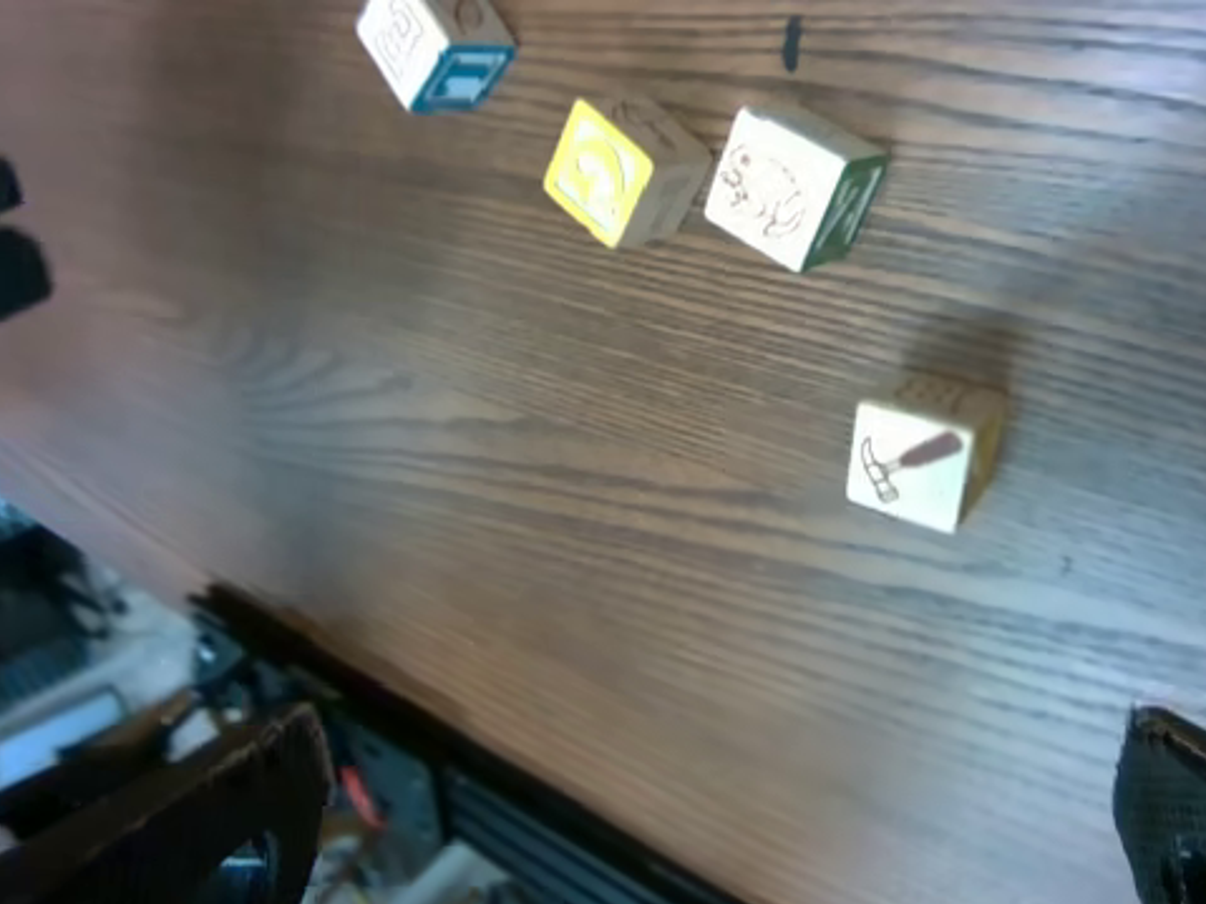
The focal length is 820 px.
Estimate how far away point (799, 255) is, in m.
0.200
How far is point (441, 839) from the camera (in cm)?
45.0
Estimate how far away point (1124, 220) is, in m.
0.186
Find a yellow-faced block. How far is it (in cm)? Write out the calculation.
Pixel: (628, 172)
Opposite edges: (563, 137), (688, 206)
Apparent size = √((688 − 563)² + (206 − 137)²) = 143 px
True size ≈ 4.0 cm
Depth = focal length × true size ÷ apparent size = 820 × 4.0 ÷ 143 = 22.9 cm
